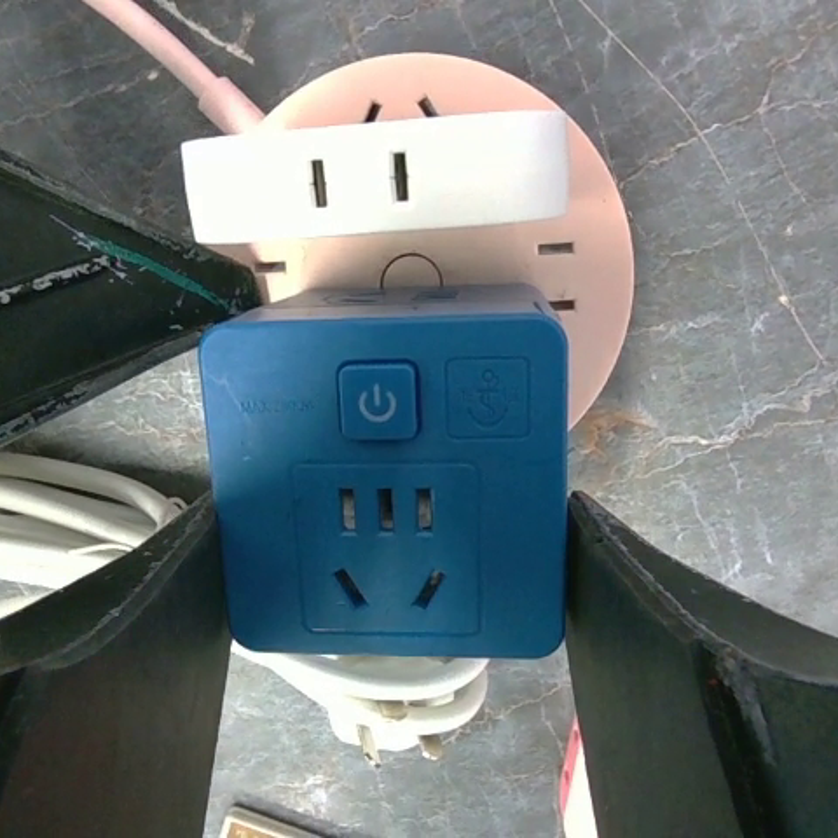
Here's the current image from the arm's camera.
Prompt: If the gripper picked up the blue cube plug, would it bring it closer to the camera or farther from the camera to place it at the socket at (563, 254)?
Response: farther

Prompt: Considering only the vertical axis of the image, is the blue cube plug down or up from the white adapter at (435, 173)?
Response: down

Prompt: To get to the socket, what vertical direction in the photo does the blue cube plug need to move in?
Response: up

Prompt: If you use the socket as a reference, is the blue cube plug on the left or the right in the photo?
Response: left

